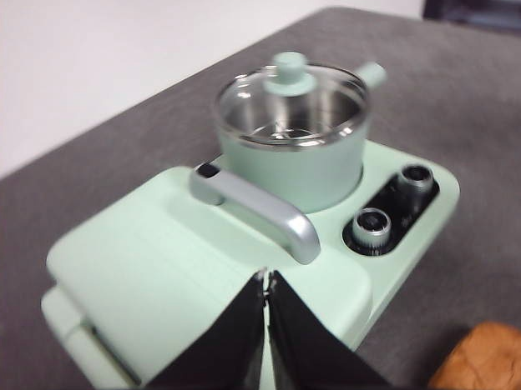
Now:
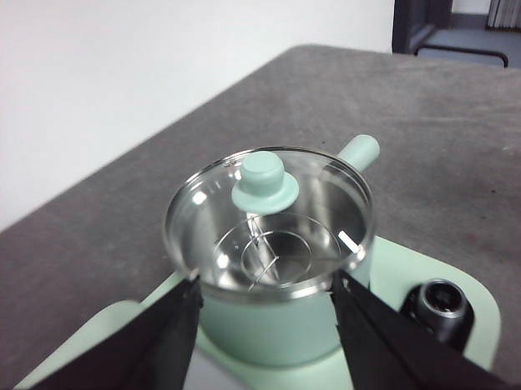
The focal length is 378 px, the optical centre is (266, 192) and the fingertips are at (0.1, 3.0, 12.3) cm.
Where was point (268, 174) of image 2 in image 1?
[294, 65]
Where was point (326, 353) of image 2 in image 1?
[326, 206]
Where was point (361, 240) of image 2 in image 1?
[351, 116]
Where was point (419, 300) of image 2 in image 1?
[398, 178]
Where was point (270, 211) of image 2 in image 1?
[291, 94]
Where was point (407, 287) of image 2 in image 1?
[391, 172]
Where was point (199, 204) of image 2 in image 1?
[242, 101]
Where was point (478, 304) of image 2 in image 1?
[443, 182]
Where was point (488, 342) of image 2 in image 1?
[448, 204]
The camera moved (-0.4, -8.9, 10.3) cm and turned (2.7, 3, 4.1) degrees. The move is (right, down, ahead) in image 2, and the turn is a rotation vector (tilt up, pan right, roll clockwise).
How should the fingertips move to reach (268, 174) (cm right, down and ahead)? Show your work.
Same point in image 1: (294, 65)
Lens distortion: small
With the camera's turn undone = (294, 65) rotated by (-2.7, -3, -4.1) degrees = (266, 84)
Parallax in y = 84 - 174 = -90 px
Pixels from centre = 84 - 192 = -108 px
Depth = (focal length * move down - pixels from centre * move ahead) / parallax = (378 * (-8.9) - (-108) * 10.3) / (-90) = (-3364.2 - (-1112.4)) / (-90) = -2251.8 / (-90) = 25.0 cm
Right of the camera = (x - centre x) * depth / focal length = (268 - 266) * 25.0 / 378 = 0.1 cm
Down from the camera = (y - centre y) * depth / focal length = (174 - 192) * 25.0 / 378 = -1.2 cm
Offset = (right, down, depth) - fingertips = (0.1, -1.2, 25.0) - (0.1, 3.0, 12.3) = (0.0, -4.2, 12.7) cm
If I closed now, would that point be between the fingertips? no
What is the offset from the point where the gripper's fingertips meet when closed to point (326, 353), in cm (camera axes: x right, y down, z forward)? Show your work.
Same point in image 1: (326, 206)
Lens distortion: small
With the camera's turn undone = (326, 206) rotated by (-2.7, -3, -4.1) degrees = (307, 220)
Parallax in y = 220 - 353 = -133 px
Pixels from centre = 220 - 192 = 28 px
Depth = (focal length * move down - pixels from centre * move ahead) / parallax = (378 * (-8.9) - 28 * 10.3) / (-133) = (-3364.2 - 288.4) / (-133) = -3652.6 / (-133) = 27.5 cm
Right of the camera = (x - centre x) * depth / focal length = (326 - 266) * 27.5 / 378 = 4.4 cm
Down from the camera = (y - centre y) * depth / focal length = (353 - 192) * 27.5 / 378 = 11.7 cm
Offset = (right, down, depth) - fingertips = (4.4, 11.7, 27.5) - (0.1, 3.0, 12.3) = (4.3, 8.7, 15.2) cm
If I closed now, would that point be between the fingertips? no
